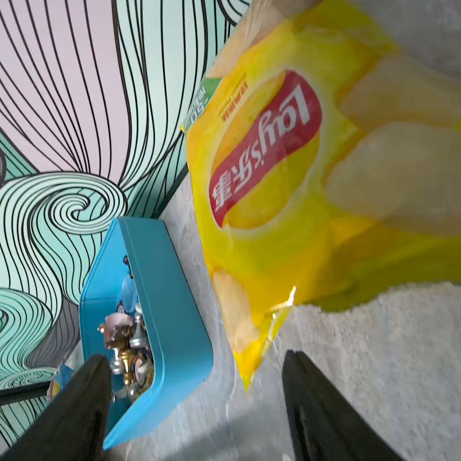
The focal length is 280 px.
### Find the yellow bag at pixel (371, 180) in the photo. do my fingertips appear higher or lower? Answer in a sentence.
In the photo, the fingertips appear lower than the yellow bag at pixel (371, 180).

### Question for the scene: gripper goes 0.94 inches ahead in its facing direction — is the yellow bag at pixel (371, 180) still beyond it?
Yes

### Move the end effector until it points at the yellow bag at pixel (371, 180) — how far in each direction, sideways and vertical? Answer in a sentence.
Jog 2.6 inches to the right and 2.0 inches up.

